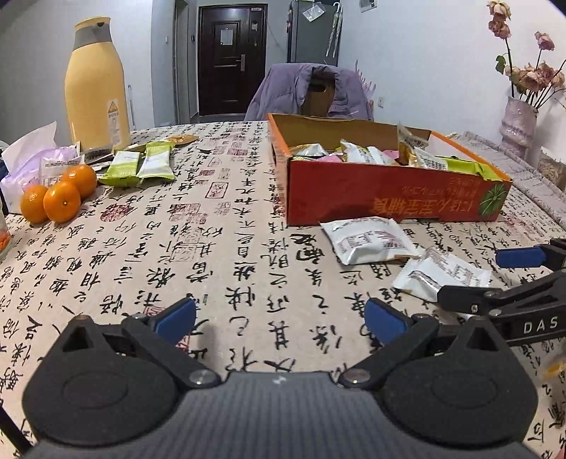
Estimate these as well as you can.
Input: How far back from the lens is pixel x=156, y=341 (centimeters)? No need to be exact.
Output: Pixel x=156, y=341 sits about 7cm away.
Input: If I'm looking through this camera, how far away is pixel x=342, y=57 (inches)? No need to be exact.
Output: Around 95in.
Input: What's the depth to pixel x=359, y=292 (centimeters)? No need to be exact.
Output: It's roughly 20cm from the lens.
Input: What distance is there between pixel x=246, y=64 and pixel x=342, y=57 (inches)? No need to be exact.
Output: 88in
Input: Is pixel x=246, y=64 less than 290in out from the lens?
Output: yes
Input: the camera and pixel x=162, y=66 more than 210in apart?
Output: no
